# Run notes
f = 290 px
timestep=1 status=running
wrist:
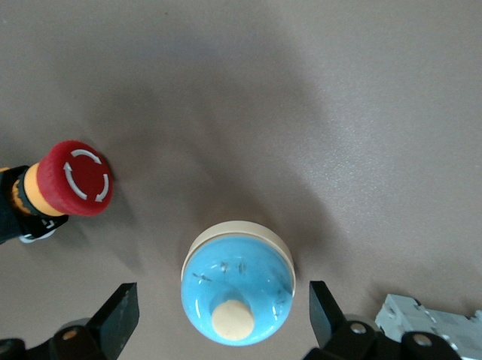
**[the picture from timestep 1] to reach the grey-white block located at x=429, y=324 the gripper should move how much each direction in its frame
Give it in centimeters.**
Move 10.7 cm to the right, 1.3 cm down and 1.7 cm back.

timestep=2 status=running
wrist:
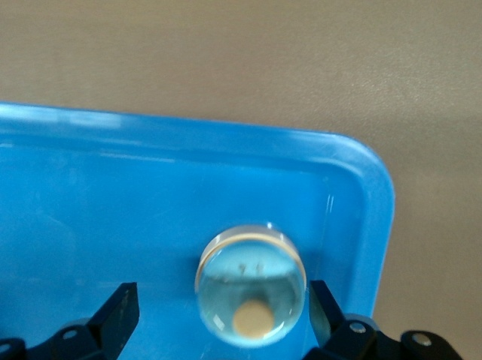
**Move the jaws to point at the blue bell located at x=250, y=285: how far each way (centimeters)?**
It needs 1.4 cm to the right and 1.1 cm up.

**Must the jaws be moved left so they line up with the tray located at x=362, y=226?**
no

